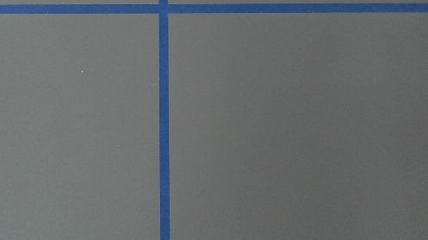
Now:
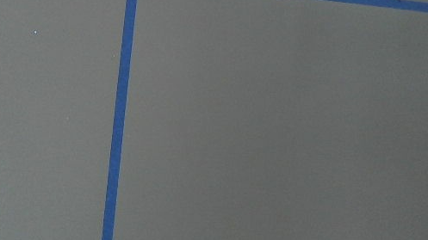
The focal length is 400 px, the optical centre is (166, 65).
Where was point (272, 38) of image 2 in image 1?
[297, 53]
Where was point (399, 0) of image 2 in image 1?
[414, 4]
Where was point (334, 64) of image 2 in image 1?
[359, 72]
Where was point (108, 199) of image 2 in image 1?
[161, 216]
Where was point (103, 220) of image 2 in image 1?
[160, 235]
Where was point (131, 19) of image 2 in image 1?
[165, 50]
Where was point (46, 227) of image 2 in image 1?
out of view
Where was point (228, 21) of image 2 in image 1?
[254, 43]
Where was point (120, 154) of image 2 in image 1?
[168, 174]
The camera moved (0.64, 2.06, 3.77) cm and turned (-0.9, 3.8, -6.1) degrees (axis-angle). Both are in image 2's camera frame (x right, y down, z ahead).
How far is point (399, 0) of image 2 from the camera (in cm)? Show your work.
Same point in image 1: (414, 4)
Lens distortion: small
Without the rotation = (414, 4) rotated by (0.9, -3.8, 6.1) degrees = (384, 24)
Shift in y = 24 - 0 = 24 px
Pixels from centre = 24 - 65 = -41 px
Depth = (focal length * move down - pixels from centre * move ahead) / shift = (400 * 2.06 - (-41) * 3.77) / 24 = (824 - (-154.57)) / 24 = 978.57 / 24 = 40.8 cm
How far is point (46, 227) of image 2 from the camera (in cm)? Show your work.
Same point in image 1: out of view, so can't triangulate
Depth: about 36.9 cm
